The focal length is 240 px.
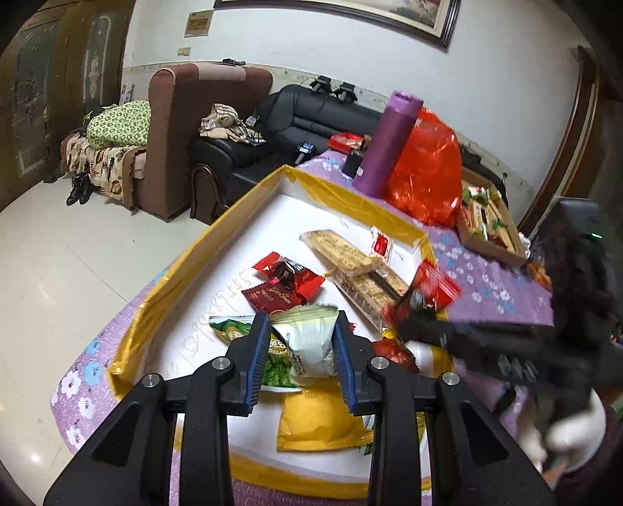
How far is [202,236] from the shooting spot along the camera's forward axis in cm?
17.3

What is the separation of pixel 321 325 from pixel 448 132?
1.549ft

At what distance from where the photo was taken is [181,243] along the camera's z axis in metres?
1.252

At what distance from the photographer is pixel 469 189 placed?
1.567ft

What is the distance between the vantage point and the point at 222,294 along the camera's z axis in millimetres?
192

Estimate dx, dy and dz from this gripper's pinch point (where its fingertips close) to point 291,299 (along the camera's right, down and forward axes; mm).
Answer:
(-7, 0, 58)

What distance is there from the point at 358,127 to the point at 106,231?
173.5cm

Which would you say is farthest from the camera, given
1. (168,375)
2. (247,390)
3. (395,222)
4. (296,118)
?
(296,118)

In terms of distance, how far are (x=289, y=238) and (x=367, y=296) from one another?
0.112m

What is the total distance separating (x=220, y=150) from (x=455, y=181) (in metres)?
1.065

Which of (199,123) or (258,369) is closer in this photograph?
(258,369)

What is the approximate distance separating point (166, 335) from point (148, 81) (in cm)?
295.2

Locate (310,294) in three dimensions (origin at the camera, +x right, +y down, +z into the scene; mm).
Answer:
(9, 32, 199)

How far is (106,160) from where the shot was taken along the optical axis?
1119 millimetres

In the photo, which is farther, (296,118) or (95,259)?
(296,118)

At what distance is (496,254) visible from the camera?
0.385 meters

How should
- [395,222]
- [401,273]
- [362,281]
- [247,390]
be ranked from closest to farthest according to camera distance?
1. [247,390]
2. [362,281]
3. [401,273]
4. [395,222]

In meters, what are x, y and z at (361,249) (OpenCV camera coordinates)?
(0.078, -0.008, 0.300)

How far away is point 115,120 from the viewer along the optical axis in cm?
105.4

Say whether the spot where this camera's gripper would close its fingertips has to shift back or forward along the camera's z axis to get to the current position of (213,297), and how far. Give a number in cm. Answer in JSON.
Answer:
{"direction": "forward", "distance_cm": 5.6}

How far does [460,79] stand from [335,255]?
1.852 m

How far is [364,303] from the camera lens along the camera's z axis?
0.684 ft

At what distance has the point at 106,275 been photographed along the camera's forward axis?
0.958 metres

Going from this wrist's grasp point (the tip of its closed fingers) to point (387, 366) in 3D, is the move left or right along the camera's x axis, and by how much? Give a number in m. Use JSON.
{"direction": "right", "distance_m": 0.031}

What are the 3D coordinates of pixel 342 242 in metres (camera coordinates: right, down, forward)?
(0.046, -0.014, 0.259)

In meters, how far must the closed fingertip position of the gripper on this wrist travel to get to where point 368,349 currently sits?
0.051

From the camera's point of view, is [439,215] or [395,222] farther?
[439,215]
